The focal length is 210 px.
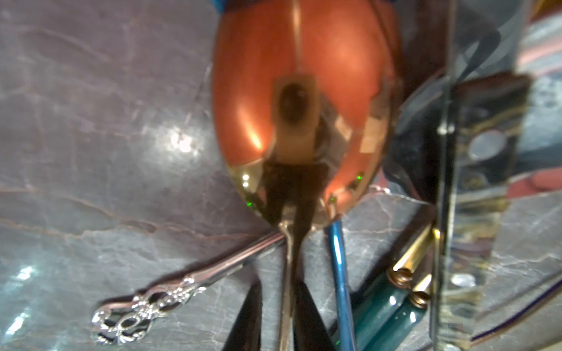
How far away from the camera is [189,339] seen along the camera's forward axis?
116 millimetres

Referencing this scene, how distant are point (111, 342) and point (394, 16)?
16.9cm

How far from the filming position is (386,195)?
0.239 feet

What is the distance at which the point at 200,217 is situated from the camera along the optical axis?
0.241 feet

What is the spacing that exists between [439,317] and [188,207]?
10.2 centimetres

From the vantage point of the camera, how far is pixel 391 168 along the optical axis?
62 millimetres

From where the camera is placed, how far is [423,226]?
8.0cm

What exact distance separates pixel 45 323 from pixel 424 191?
17.2 cm

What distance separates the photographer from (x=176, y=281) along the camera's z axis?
0.088 m

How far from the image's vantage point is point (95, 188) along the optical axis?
0.066m

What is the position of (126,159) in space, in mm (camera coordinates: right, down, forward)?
(-45, -4, 61)

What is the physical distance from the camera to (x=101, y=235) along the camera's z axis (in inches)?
2.97

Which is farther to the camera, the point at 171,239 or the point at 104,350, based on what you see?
the point at 104,350

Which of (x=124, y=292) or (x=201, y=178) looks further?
(x=124, y=292)

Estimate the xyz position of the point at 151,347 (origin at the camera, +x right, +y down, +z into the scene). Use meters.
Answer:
(-0.071, 0.089, 0.118)

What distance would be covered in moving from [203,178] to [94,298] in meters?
0.082
